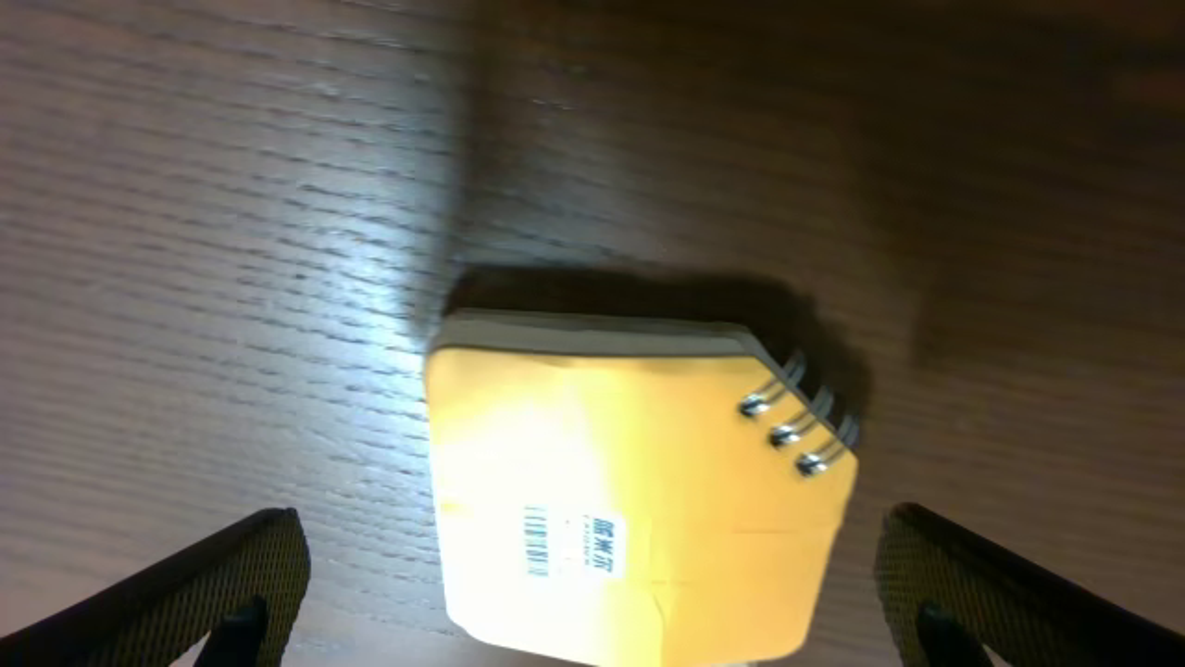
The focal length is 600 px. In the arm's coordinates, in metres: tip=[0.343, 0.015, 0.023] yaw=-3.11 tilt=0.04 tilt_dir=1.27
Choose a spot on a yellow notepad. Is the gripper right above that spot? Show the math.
Yellow notepad: pixel (639, 527)
Spot straight below the gripper: (588, 474)
Gap right in the image ≈ 0.010 m
Gap up in the image ≈ -0.012 m
Image right, in the arm's axes = (cos(yaw), sin(yaw)) = (cos(-3.11), sin(-3.11)) = (-1.000, -0.032)
Image up, in the arm's axes = (-sin(yaw), cos(yaw)) = (0.032, -1.000)
Move = gap right * image right + gap up * image up = 0.010 * (-1.000, -0.032) + (-0.012) * (0.032, -1.000) = (-0.010, 0.012) m
New position = tip + move = (0.343, 0.015) + (-0.010, 0.012) = (0.333, 0.027) m
Distance to move = sqrt((-0.010)^2 + 0.012^2) = 0.016 m
Lined up (within 0.02 m)? 0.016 < 0.02, so yes
